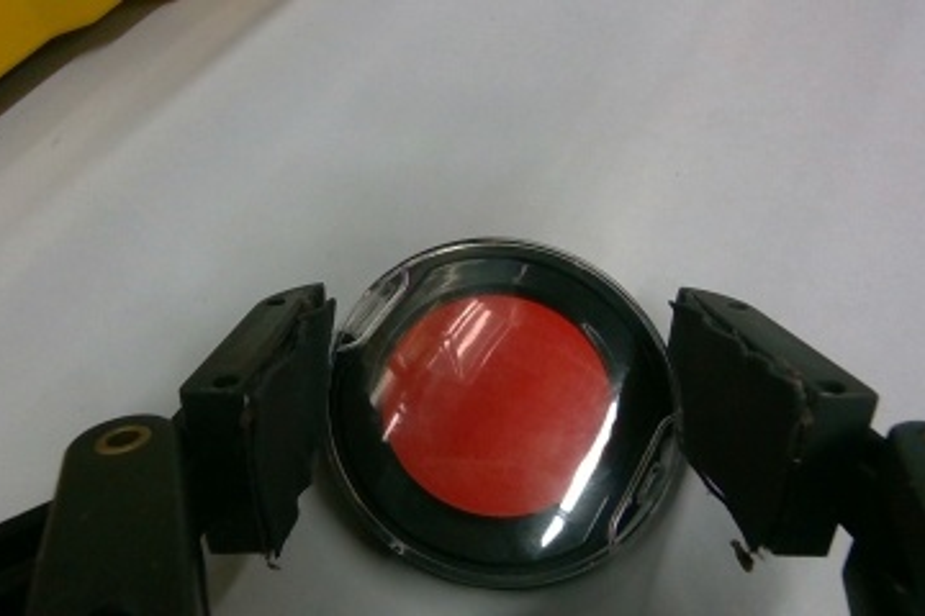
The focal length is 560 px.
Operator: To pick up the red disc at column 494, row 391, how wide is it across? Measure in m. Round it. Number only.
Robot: 0.03
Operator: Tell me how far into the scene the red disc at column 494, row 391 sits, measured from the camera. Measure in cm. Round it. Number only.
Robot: 9
